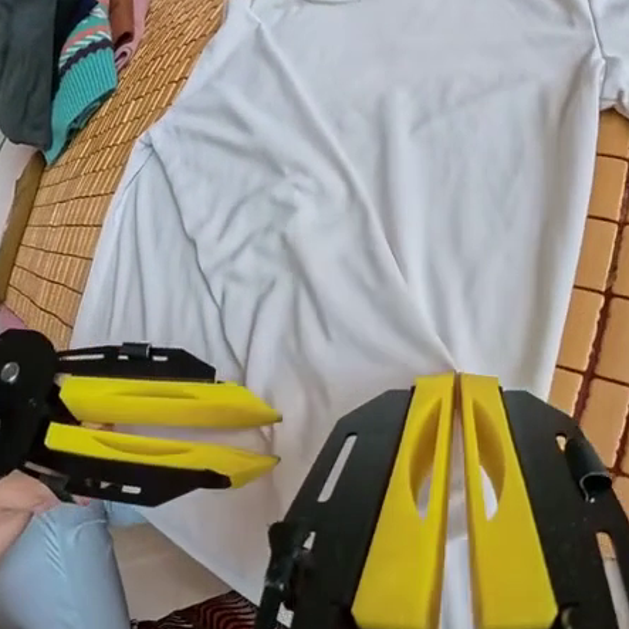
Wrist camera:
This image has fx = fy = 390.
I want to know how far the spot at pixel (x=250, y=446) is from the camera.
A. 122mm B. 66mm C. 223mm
C
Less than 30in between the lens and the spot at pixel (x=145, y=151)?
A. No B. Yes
B
